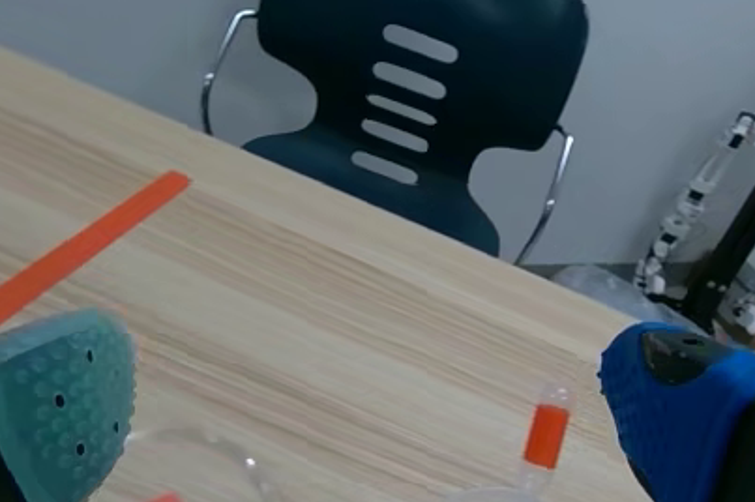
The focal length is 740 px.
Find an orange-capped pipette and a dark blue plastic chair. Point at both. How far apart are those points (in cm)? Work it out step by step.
Orange-capped pipette: at (544, 441), depth: about 25.3 cm
Dark blue plastic chair: at (407, 60), depth: about 105.2 cm
Offset across the image: about 43.2 cm
Depth offset = 105.2 - 25.3 = 79.9 cm
Total distance = sqrt(offset across the image^2 + depth offset^2) = sqrt(43.2^2 + 79.9^2) = 90.8 cm
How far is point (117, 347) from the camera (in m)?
0.114
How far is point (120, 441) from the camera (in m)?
0.117
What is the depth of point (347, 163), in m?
1.158
